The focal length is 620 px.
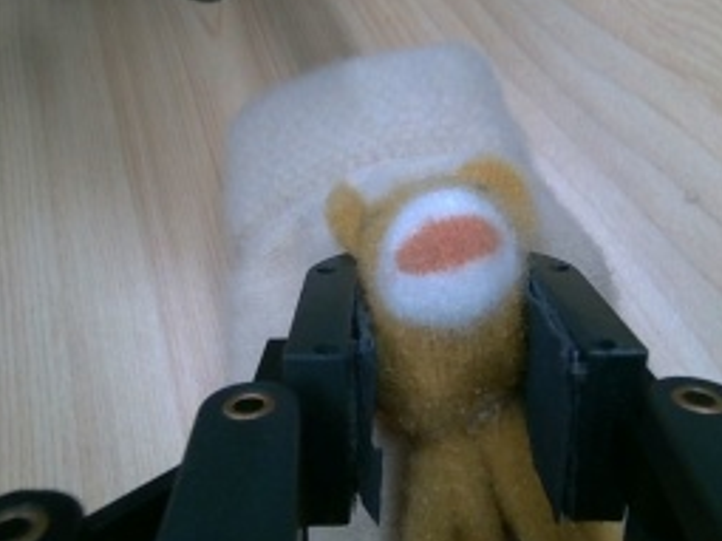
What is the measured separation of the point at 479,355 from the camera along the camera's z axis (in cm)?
8.4

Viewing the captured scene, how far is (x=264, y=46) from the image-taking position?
221 millimetres

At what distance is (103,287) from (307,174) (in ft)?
0.29

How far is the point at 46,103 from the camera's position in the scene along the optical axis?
0.734ft

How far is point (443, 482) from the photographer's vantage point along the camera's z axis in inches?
3.27

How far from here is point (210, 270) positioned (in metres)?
0.18

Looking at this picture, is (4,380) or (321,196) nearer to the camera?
(321,196)

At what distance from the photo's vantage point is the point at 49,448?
16.4 cm

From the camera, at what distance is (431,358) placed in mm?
83

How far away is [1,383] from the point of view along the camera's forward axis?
175 mm

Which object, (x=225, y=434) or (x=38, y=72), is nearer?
(x=225, y=434)

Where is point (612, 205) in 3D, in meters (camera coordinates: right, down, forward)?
(0.071, -0.018, 0.171)

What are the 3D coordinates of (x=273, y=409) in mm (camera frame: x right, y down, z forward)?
(-9, 15, 68)

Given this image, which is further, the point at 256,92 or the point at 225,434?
the point at 256,92

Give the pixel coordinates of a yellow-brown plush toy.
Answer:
(445, 273)

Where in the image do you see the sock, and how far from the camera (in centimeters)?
[355, 120], 12.8 centimeters

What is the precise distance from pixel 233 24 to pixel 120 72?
45mm

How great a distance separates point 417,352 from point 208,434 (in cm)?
3.0

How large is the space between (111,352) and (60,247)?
43 mm
